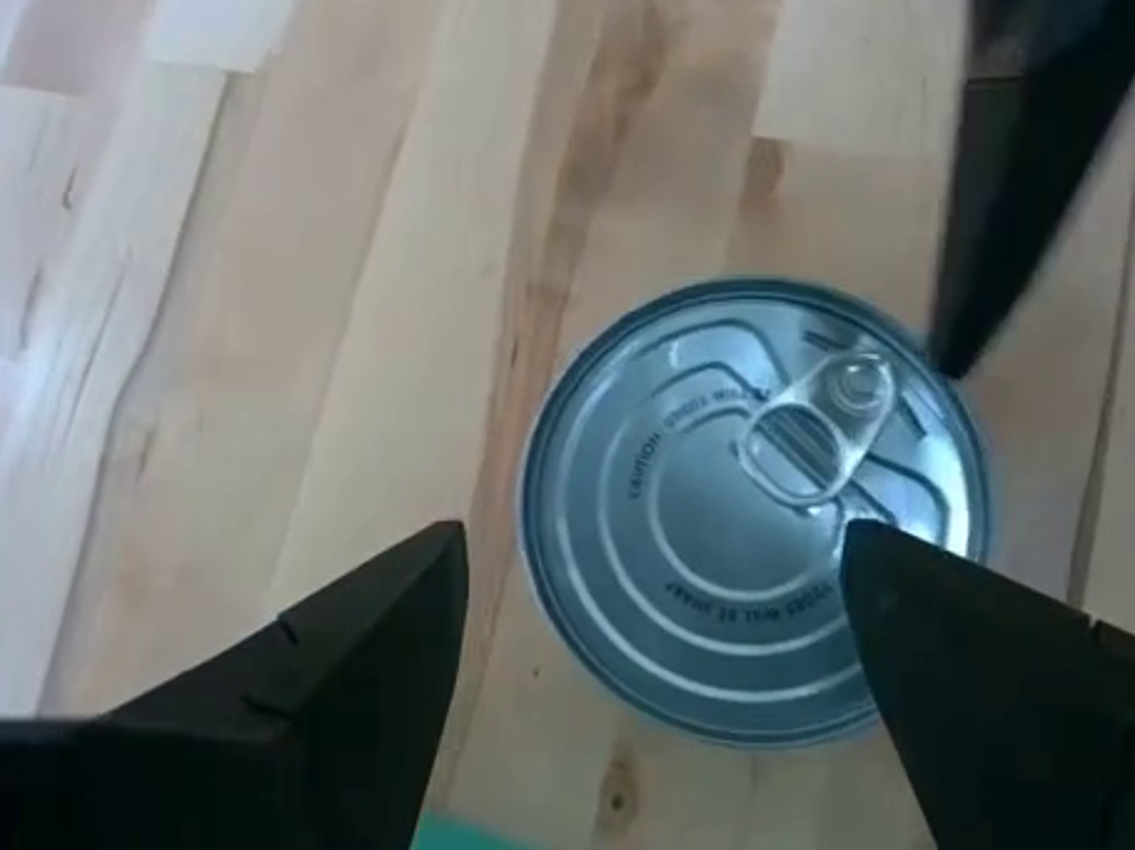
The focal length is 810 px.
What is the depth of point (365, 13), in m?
0.220
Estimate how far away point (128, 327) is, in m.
0.213
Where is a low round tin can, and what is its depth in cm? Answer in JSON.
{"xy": [754, 422], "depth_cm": 14.2}
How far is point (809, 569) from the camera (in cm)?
13.8
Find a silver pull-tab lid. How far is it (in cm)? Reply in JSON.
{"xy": [809, 437], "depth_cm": 14.1}
